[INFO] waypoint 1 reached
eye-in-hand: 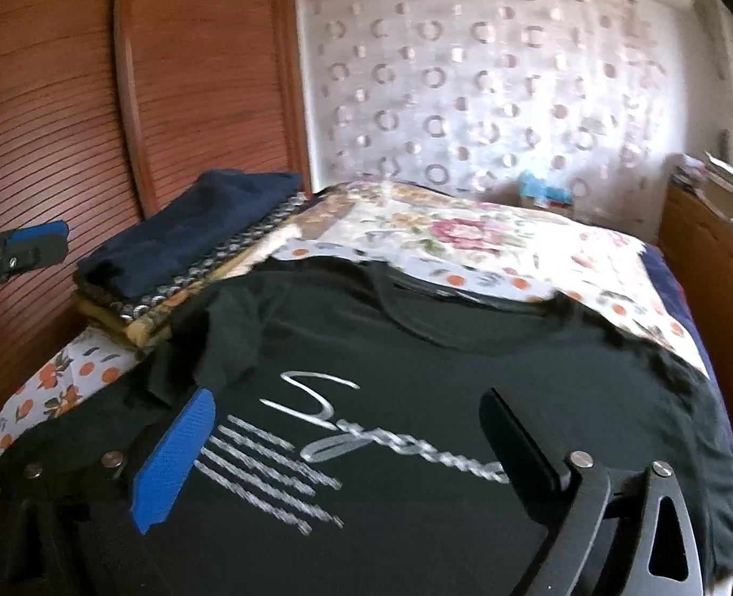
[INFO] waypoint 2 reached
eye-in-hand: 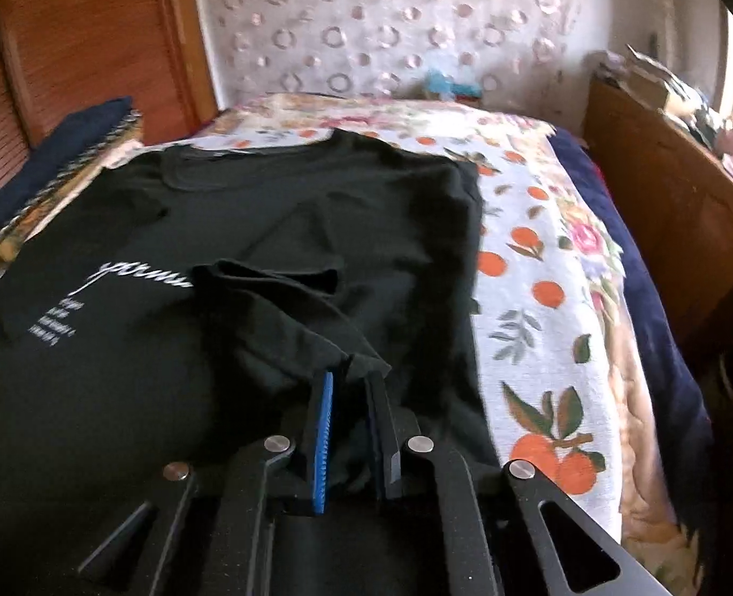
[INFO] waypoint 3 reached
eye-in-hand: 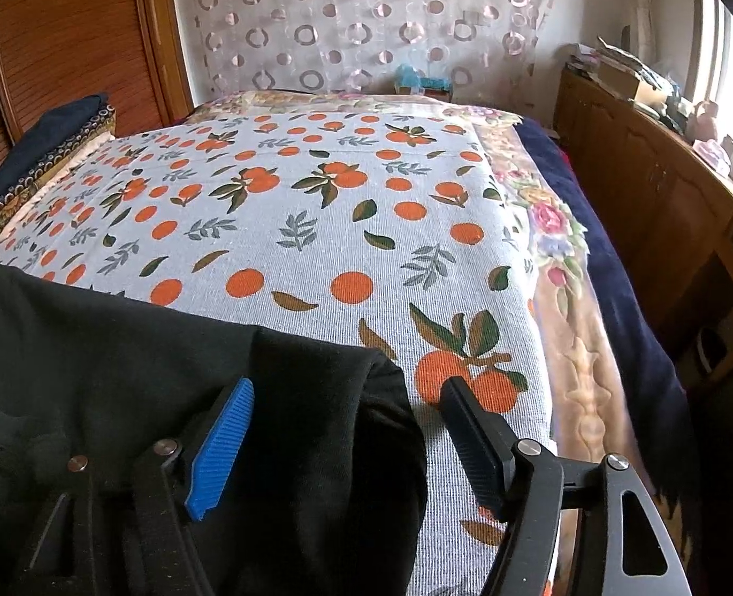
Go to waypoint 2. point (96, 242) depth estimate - 184 mm.
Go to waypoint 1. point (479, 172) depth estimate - 1816 mm.
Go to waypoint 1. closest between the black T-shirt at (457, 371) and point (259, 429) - Point (259, 429).
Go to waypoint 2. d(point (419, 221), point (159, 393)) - 150 mm.
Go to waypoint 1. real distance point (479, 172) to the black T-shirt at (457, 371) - 1870 mm.
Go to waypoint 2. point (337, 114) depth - 1052 mm.
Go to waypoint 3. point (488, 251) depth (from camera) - 172 mm.
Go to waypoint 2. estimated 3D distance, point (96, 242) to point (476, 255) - 259 mm.
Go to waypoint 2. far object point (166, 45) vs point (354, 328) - Point (166, 45).
